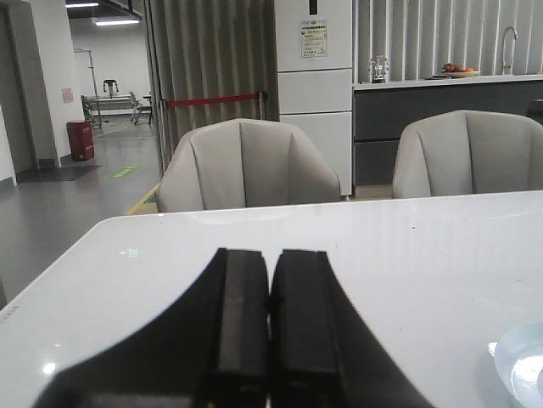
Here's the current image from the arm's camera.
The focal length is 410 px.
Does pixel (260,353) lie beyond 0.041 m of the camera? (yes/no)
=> Yes
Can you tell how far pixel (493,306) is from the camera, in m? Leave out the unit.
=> 0.500
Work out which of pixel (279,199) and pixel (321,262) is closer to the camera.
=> pixel (321,262)
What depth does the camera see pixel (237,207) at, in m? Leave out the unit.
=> 1.220
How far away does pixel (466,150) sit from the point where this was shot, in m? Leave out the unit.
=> 1.131
